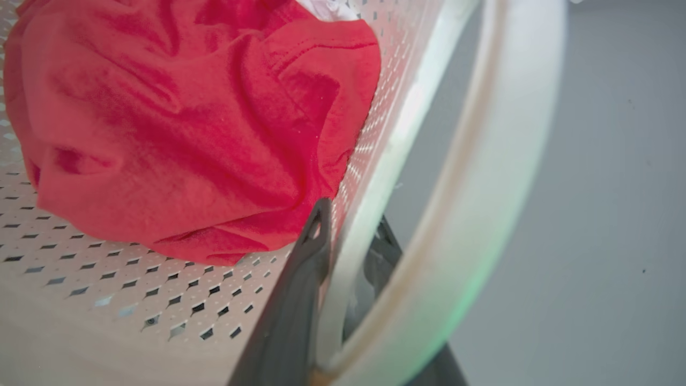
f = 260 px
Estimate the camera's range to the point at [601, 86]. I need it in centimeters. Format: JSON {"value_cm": 40.7}
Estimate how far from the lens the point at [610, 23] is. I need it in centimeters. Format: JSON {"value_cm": 40.4}
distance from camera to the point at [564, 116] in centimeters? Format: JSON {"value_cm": 40.5}
